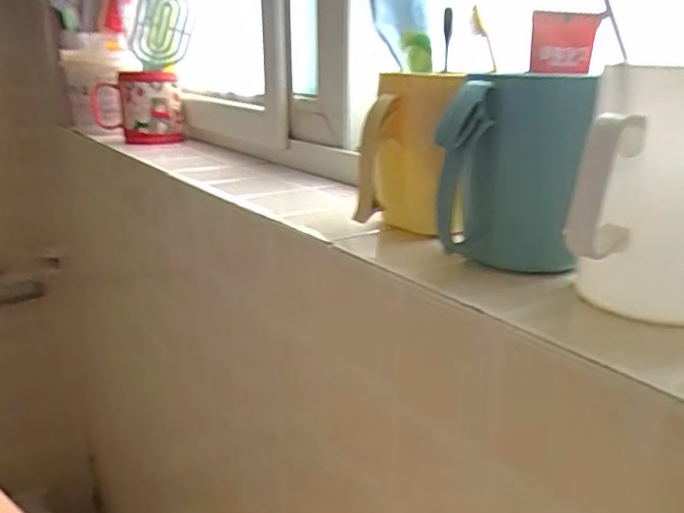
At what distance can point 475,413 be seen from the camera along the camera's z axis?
1.038 feet

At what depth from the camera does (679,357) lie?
9.93 inches

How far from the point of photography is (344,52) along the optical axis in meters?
0.583

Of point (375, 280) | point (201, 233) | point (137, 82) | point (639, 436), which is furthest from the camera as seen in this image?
point (137, 82)

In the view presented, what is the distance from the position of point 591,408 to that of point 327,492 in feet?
0.852

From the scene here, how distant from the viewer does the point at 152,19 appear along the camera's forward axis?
861 millimetres

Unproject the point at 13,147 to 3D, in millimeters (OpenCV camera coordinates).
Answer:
(-614, -204, 1175)

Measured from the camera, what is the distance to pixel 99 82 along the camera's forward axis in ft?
3.011

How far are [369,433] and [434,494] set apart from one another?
6.5 cm

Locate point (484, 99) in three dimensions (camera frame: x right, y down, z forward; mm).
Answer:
(72, -80, 309)

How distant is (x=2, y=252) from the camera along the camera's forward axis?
121.0cm

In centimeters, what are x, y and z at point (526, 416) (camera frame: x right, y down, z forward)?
(8.7, 7.6, 28.7)

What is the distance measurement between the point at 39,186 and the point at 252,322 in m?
0.837

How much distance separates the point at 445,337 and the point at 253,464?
319mm

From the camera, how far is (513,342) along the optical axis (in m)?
0.279

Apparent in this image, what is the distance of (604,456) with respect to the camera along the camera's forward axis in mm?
256

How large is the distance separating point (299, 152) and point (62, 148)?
65.9 centimetres

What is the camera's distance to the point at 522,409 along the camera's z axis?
0.939ft

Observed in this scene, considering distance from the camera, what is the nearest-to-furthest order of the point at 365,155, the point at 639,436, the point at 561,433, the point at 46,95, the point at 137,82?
the point at 639,436 → the point at 561,433 → the point at 365,155 → the point at 137,82 → the point at 46,95

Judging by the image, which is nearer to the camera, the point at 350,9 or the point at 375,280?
the point at 375,280

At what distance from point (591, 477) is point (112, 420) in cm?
127.4

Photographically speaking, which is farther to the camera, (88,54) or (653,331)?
(88,54)
